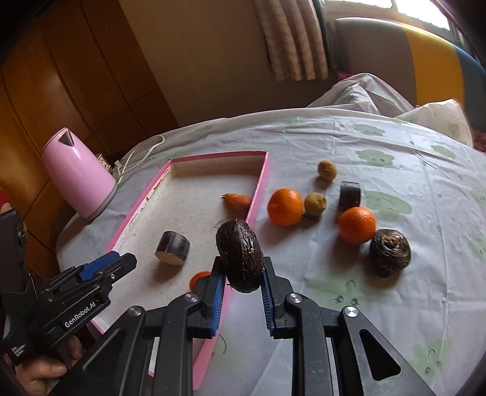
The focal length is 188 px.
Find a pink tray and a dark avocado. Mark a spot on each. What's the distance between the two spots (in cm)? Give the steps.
Pink tray: pixel (261, 183), depth ~ 22.4 cm
Dark avocado: pixel (240, 255), depth ~ 9.6 cm
Difference across the image ~ 6.3 cm
Depth difference = 22.4 - 9.6 = 12.8 cm
Total distance = sqrt(difference across the image**2 + depth difference**2) = sqrt(6.3**2 + 12.8**2) = 14.3 cm
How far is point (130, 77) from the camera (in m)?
1.002
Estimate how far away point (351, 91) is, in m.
0.443
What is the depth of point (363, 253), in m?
0.154
